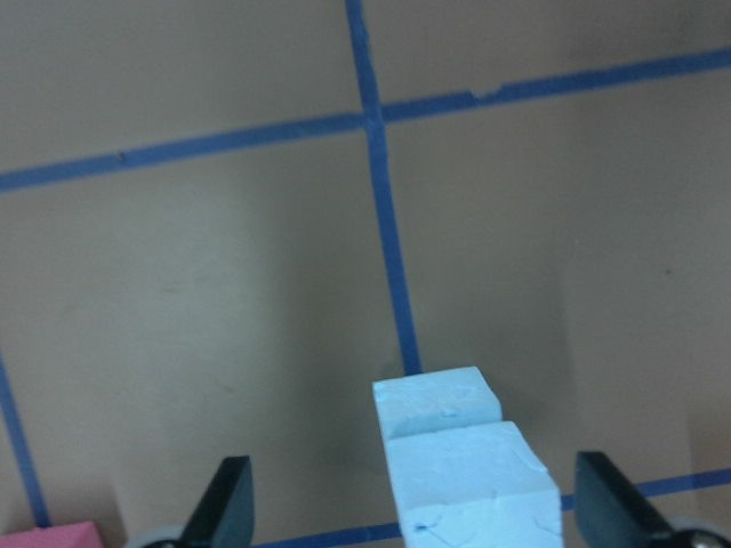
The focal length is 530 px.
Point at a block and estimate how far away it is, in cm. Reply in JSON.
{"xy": [452, 399], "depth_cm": 27.5}
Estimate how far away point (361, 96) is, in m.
0.288
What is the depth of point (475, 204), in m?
0.294
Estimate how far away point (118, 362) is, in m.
0.308
